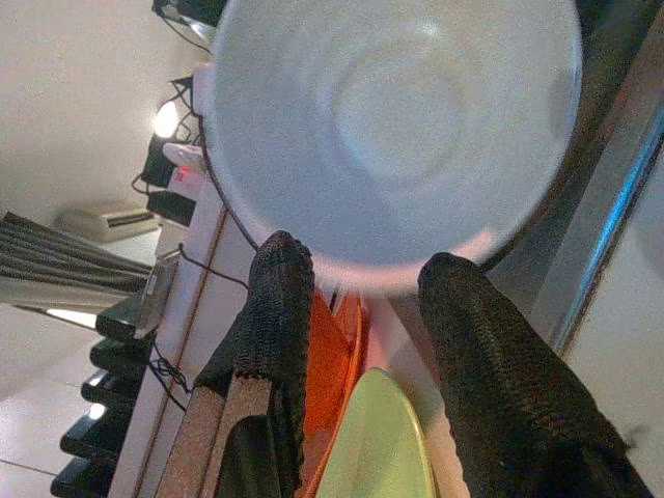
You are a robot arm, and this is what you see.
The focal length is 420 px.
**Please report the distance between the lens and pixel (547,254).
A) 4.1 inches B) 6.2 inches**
B

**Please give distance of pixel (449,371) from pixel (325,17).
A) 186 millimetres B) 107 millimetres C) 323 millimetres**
A

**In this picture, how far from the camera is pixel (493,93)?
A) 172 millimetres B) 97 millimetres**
A

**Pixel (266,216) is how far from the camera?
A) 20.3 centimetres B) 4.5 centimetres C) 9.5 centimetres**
A

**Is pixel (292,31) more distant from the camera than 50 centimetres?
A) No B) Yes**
A

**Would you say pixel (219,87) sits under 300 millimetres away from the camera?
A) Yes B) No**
A

